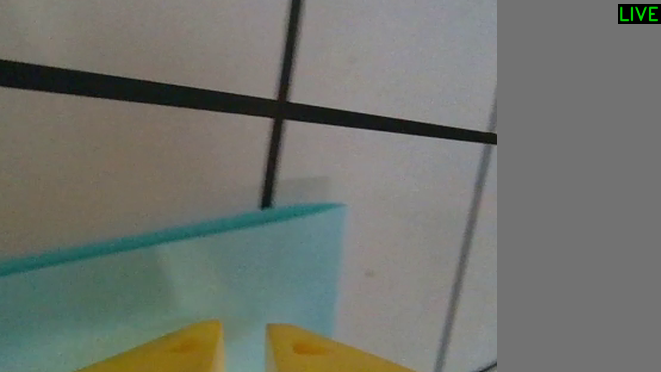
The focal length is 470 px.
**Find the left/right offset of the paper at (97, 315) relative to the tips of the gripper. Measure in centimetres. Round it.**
3 cm to the left.

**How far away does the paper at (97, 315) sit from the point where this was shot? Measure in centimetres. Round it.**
9 cm.

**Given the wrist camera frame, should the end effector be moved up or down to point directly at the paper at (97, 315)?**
Up.

